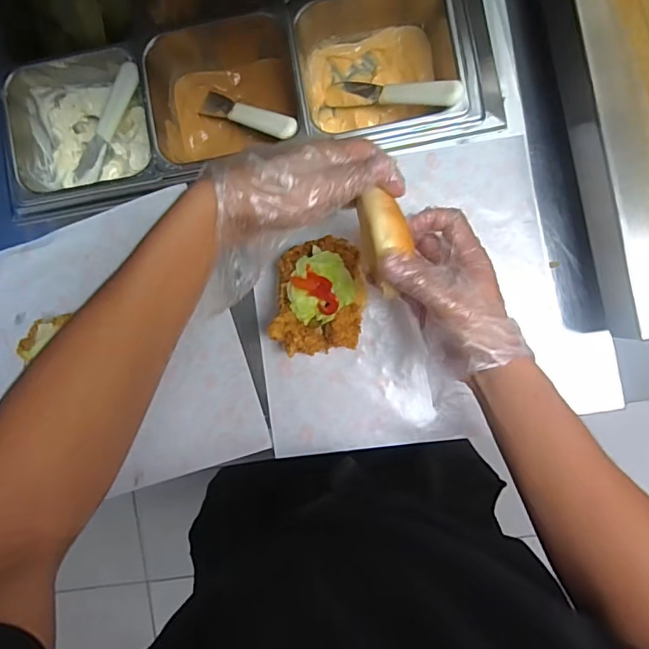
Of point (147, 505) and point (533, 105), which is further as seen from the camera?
point (147, 505)

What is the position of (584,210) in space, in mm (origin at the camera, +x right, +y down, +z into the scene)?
(253, -112, 493)

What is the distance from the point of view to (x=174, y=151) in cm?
57.0

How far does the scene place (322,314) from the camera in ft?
1.596

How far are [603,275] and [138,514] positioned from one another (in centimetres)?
127.0

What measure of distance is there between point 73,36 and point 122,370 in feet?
1.494

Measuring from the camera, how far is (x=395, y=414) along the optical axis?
53.2 centimetres

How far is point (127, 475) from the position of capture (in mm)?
528

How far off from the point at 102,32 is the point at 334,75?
27.0 centimetres

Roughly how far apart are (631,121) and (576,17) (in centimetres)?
10.6

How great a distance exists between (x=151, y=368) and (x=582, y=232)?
1.424 feet

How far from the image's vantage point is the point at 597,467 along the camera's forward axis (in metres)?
0.364

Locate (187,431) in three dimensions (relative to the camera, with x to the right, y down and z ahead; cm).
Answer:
(-14.9, 11.6, 53.9)

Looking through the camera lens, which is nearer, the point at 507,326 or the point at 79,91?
the point at 507,326

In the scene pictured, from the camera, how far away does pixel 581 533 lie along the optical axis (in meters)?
0.360

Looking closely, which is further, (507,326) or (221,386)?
(221,386)

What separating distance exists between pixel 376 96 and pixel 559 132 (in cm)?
19.3

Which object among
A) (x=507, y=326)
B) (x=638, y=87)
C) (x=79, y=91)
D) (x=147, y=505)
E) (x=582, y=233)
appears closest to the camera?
(x=507, y=326)

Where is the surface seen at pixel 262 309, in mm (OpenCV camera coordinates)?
(-68, -17, 537)

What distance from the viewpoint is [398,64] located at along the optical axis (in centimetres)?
57.5

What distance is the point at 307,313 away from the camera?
1.584 feet

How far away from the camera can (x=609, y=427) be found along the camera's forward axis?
1.442 m

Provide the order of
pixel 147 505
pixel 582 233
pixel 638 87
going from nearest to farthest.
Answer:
pixel 638 87 → pixel 582 233 → pixel 147 505
